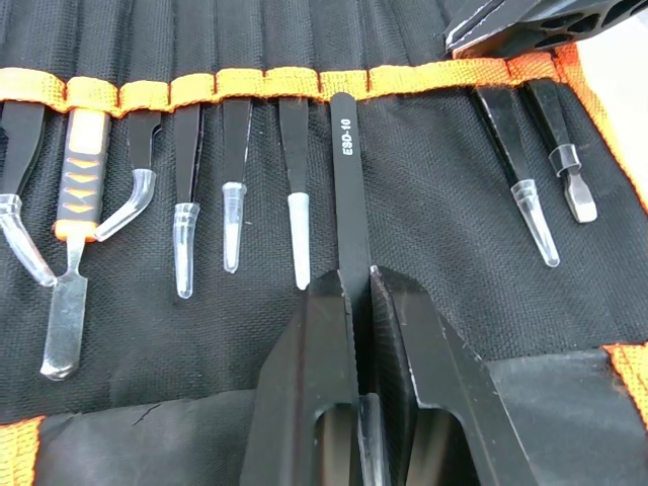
Please tell me the depth of the surface at <288, 216> as seen from the camera. [cm] Tell me briefly.
It's about 11.1 centimetres away.

If you measured from the camera, would the surface at <60, 297> or the orange inner strip at <253, 81> be closer? Tell me briefly.
Closer: the surface at <60, 297>

Kindly provide the distance between the surface at <199, 449> and the orange inner strip at <253, 81>. [cm] Tell me briefly.
Just about 10.4 centimetres.

Of the surface at <199, 449> and the surface at <243, 125>, is the latter farther from the camera? True or false?
True

Is the gap between the camera and the surface at <599, 427> smaller than 7 centimetres? True or false?
False

Please verify whether the lens is less than 8 centimetres from the surface at <492, 311>. True or false?
False

Find the distance between the surface at <172, 124> and the camera. [cm] Tell me briefly.
12.2 centimetres from the camera.

Any idea how far the surface at <60, 297> is from the surface at <243, 125> (cm)? Tell me briefly.
Just about 6.8 centimetres.

